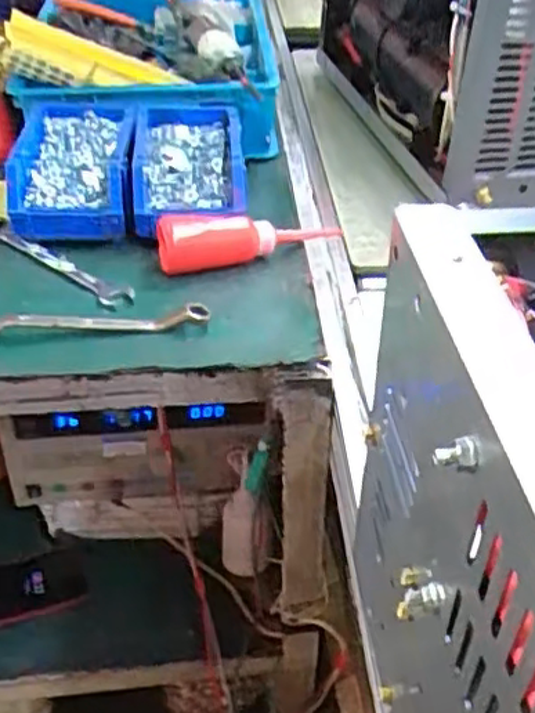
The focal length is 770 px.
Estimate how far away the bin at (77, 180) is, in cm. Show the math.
Endpoints: (70, 103), (70, 241)
True span ≈ 12.7 cm
Span in pixels = 241 - 103 = 138 px
Distance = focal length · true span / span in pixels = 770 · 12.7 / 138 = 70.9 cm
